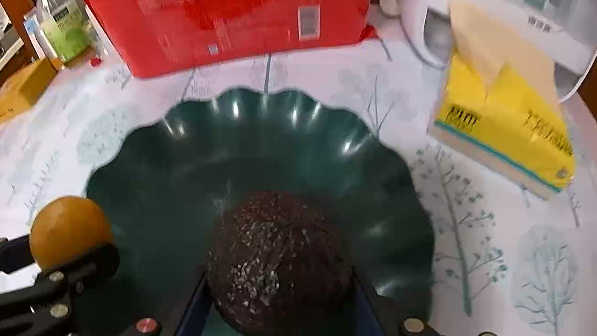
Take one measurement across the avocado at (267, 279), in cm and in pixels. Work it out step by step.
Real span ~ 5.4 cm
Edge pixels: (230, 326), (320, 212)
Span in the image = sqrt((320 - 230)**2 + (326 - 212)**2) = 145 px
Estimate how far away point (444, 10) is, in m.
0.168
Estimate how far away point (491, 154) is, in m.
0.167
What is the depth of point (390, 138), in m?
0.200
